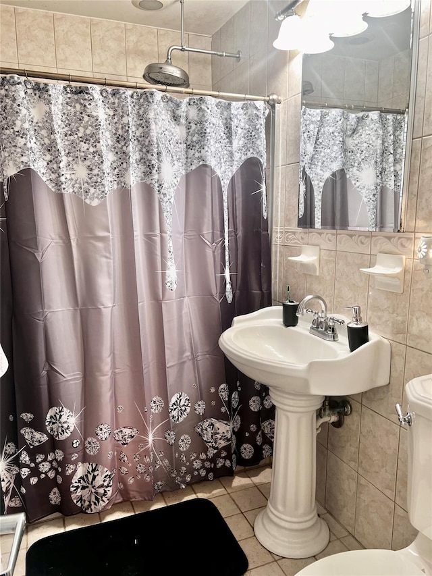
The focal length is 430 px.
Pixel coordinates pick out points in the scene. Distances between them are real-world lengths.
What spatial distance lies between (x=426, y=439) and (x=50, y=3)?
264cm

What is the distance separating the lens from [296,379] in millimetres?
1469

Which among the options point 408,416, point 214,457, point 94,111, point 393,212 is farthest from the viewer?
point 214,457

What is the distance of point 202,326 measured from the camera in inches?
81.8

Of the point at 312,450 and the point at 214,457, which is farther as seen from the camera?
the point at 214,457

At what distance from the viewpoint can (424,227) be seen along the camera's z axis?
4.49 ft

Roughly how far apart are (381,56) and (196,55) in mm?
1507

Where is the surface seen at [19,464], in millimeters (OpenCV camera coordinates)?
(-846, 757, 1855)

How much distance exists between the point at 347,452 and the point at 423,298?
78cm

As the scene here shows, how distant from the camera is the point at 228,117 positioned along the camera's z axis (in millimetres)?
1985

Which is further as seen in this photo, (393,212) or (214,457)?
(214,457)

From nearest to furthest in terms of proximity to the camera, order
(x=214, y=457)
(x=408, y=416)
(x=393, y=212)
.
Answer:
(x=408, y=416)
(x=393, y=212)
(x=214, y=457)

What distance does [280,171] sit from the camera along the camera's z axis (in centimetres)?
210

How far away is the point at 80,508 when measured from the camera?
6.38 ft

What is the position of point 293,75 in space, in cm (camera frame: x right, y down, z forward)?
(35, -96, 194)

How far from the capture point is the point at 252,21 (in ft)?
7.30

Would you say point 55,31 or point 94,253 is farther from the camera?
point 55,31

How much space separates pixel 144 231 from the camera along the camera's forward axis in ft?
6.21

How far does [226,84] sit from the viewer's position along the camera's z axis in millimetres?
2555

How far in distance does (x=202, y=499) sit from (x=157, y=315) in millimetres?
907

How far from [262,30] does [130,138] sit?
95cm

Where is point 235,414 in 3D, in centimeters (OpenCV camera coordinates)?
(10, 65, 221)

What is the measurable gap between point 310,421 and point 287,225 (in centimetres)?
91
